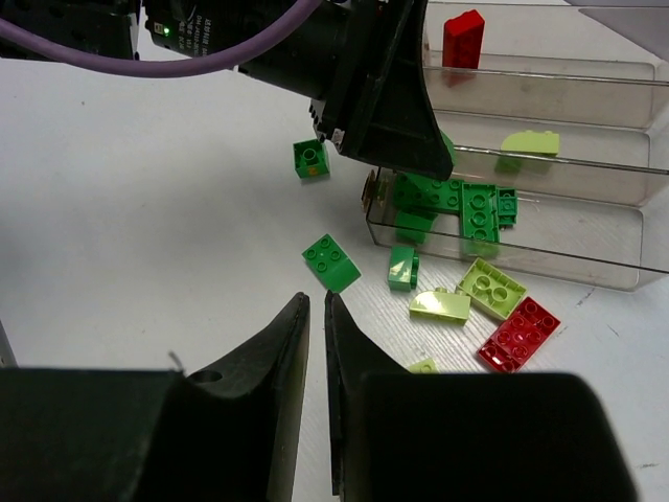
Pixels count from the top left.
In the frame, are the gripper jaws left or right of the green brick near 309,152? right
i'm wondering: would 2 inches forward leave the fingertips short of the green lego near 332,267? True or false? true
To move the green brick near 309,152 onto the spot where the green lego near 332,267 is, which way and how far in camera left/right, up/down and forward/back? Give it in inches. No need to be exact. 1 inch right, 5 inches down, 2 inches back
